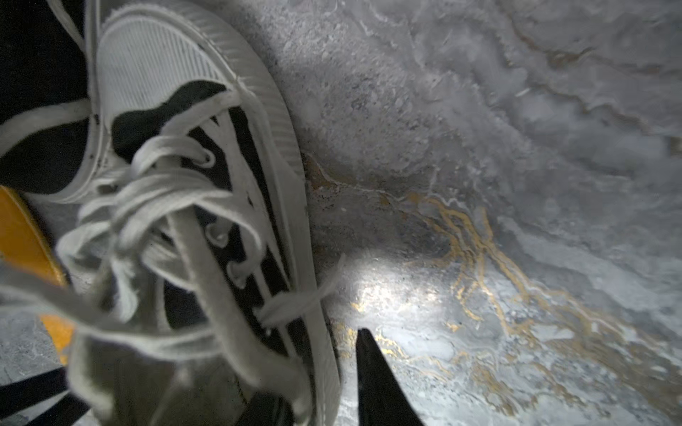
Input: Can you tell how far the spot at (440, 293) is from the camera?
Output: I'd estimate 12.8 cm.
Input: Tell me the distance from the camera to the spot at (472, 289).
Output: It's about 12.3 cm away.
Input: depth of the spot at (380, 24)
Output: 11.7 cm or so.
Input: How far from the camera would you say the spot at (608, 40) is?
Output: Somewhere near 9.5 cm.
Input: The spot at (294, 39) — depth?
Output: Close to 12.9 cm.
